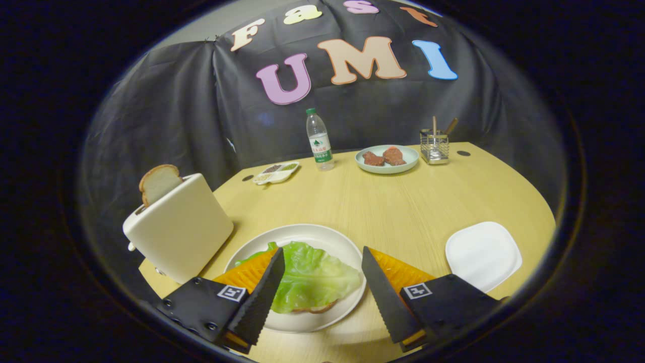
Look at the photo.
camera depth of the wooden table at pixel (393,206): 31.3 centimetres.
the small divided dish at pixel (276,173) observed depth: 61.0 centimetres.
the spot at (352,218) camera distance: 31.2 centimetres.
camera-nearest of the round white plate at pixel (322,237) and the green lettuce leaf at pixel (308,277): The green lettuce leaf.
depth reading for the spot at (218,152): 80.2 centimetres.
